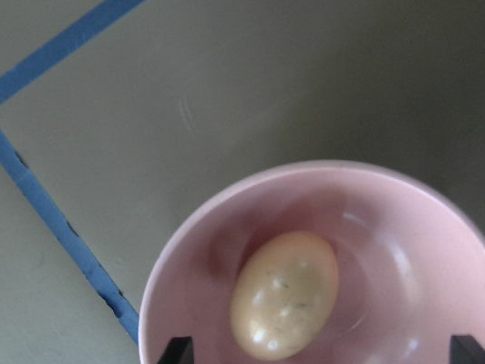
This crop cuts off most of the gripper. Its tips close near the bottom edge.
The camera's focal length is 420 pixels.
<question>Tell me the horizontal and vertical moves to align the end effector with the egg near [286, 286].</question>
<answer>Needs 1.2 cm to the left and 1.7 cm up to point at the egg near [286, 286].</answer>
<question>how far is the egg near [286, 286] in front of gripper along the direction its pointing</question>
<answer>Roughly 1.9 cm.</answer>
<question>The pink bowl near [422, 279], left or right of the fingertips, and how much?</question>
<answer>For the pink bowl near [422, 279]: 4.8 cm to the right.</answer>
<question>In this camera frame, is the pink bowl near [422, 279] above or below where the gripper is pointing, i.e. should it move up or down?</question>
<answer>Nudge it up.</answer>
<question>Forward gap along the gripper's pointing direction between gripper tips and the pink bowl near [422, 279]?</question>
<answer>About 2.7 cm.</answer>
